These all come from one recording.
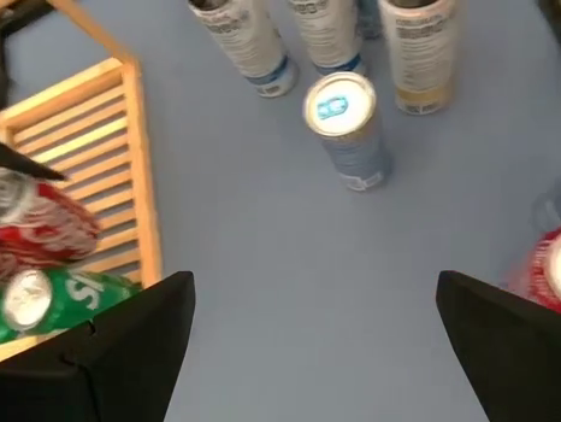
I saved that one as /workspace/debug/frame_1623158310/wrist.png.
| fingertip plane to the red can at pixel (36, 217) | 8.9 inches |
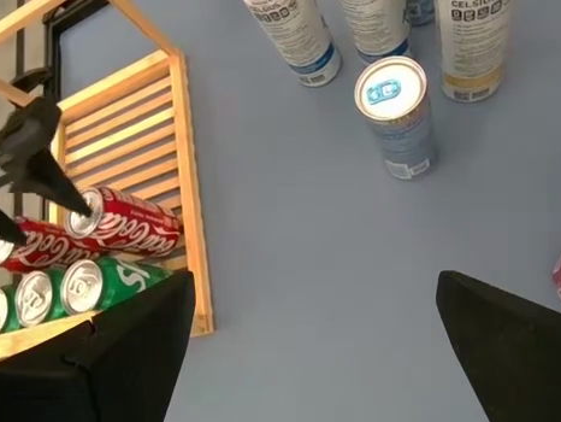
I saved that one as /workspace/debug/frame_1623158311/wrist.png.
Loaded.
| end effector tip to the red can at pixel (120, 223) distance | 13.0 inches |
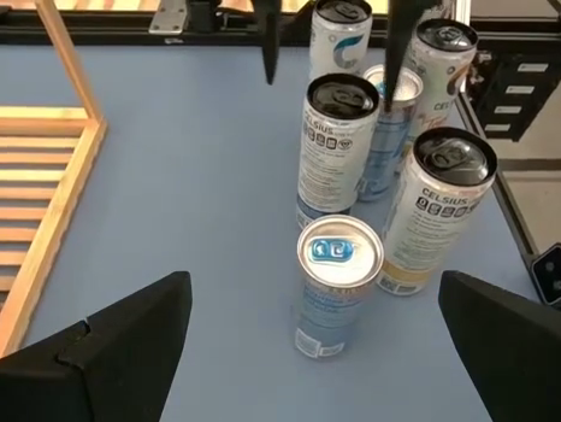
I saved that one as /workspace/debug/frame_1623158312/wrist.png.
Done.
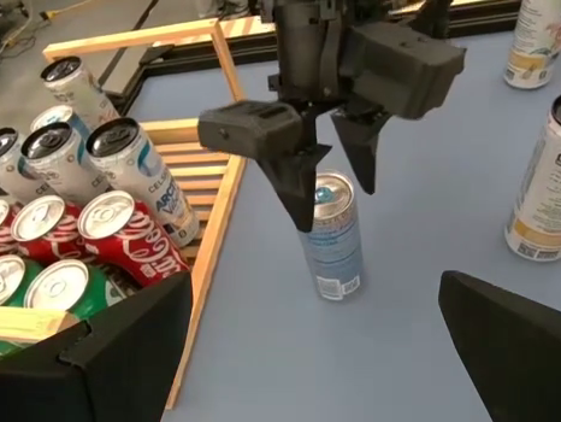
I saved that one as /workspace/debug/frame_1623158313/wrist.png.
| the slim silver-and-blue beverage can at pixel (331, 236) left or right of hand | right |
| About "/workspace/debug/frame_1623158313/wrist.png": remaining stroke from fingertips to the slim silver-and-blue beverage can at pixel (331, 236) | 7.2 inches |
